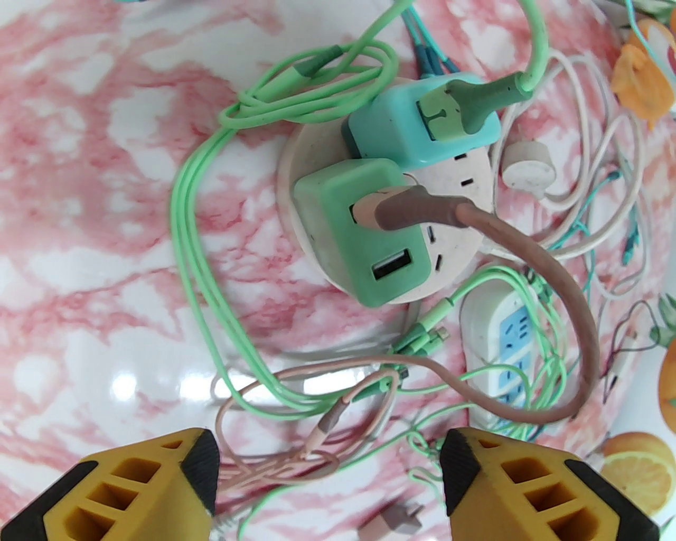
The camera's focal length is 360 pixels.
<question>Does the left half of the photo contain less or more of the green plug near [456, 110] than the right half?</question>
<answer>Less.</answer>
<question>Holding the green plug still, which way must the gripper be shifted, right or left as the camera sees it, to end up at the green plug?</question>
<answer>Right.</answer>
